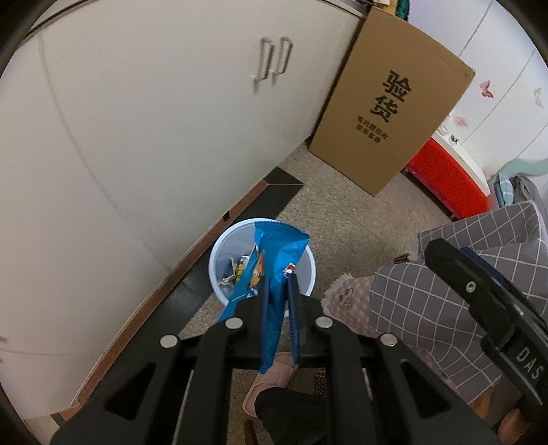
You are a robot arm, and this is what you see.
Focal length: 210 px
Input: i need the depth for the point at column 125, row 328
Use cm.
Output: 48.7 cm
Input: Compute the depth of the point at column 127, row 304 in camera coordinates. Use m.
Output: 0.443 m
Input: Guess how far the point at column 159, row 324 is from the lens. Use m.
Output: 0.576 m
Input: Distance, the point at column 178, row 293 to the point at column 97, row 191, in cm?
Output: 51.3 cm
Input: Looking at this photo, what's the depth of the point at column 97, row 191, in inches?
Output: 8.3 in
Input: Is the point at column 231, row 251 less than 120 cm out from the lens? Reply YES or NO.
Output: YES
